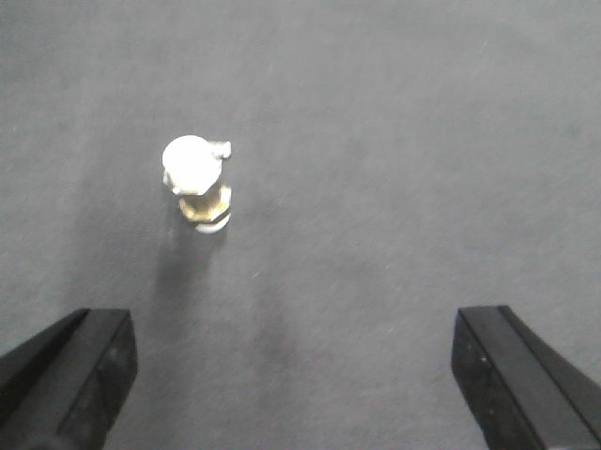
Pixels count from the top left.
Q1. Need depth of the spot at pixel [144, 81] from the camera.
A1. The camera sees the spot at pixel [144, 81] at a depth of 47.0 cm.

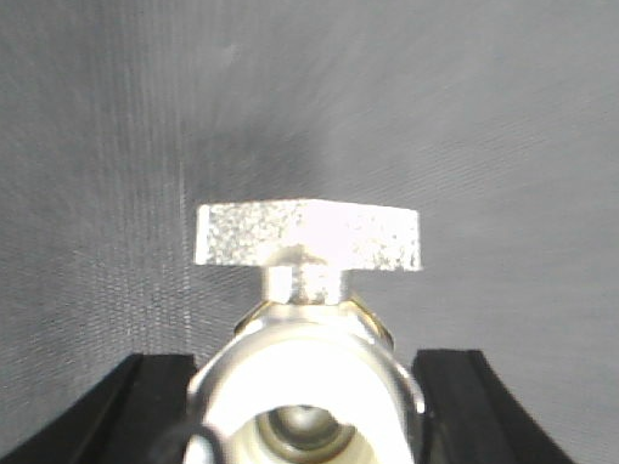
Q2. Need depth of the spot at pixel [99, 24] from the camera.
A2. The camera sees the spot at pixel [99, 24] at a depth of 18.7 cm.

